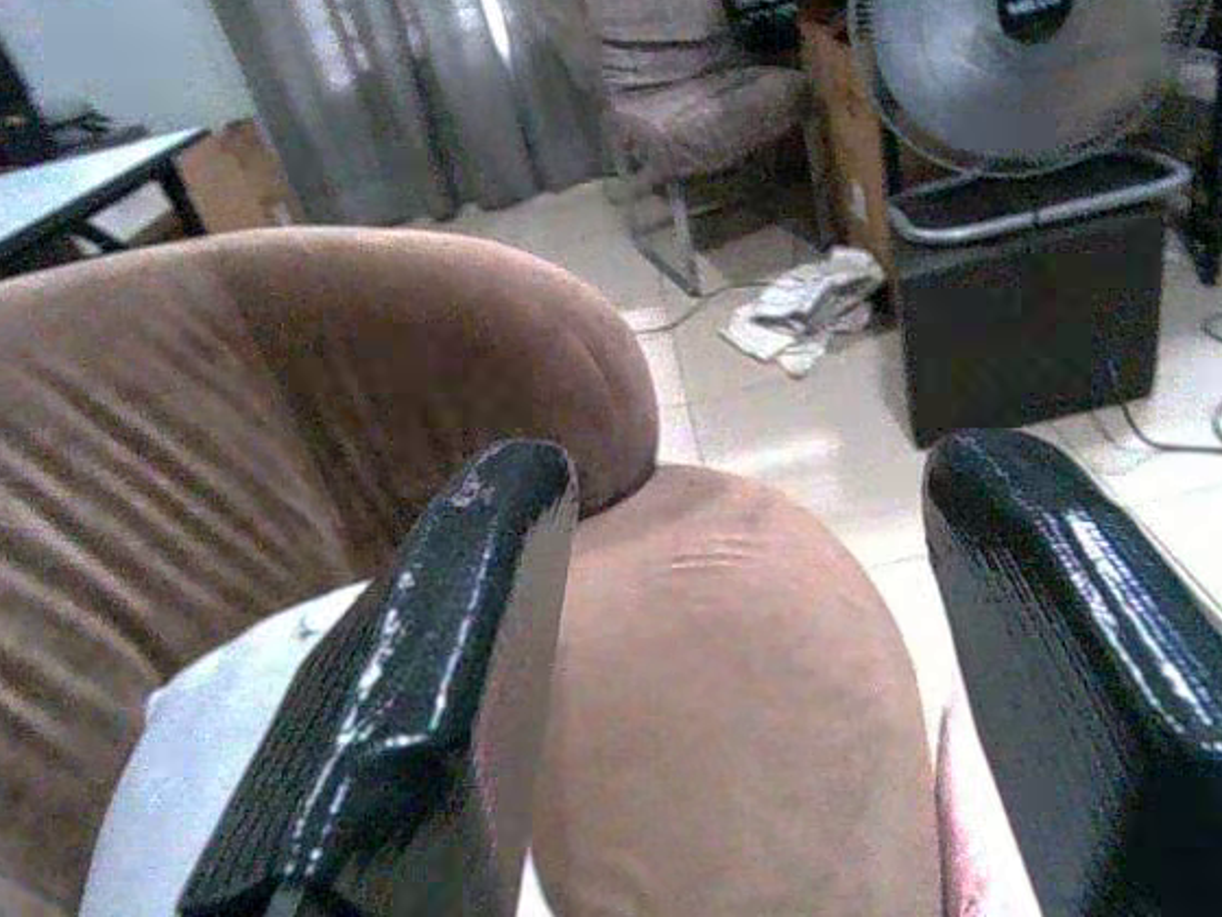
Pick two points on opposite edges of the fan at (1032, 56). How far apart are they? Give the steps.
Real span ≈ 41.1 cm
Endpoints: (858, 56), (1177, 56)
Apparent span = 1177 − 858 = 319 px
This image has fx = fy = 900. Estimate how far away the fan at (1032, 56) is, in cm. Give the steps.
Distance from the camera = focal length × real span ÷ apparent span = 900 × 41.1 ÷ 319 = 116.0 cm
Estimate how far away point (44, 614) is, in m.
0.599
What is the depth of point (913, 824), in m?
0.534
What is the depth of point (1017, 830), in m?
0.080
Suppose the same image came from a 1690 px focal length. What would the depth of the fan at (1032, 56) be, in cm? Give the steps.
Distance from the camera = focal length × real span ÷ apparent span = 1690 × 41.1 ÷ 319 = 217.7 cm
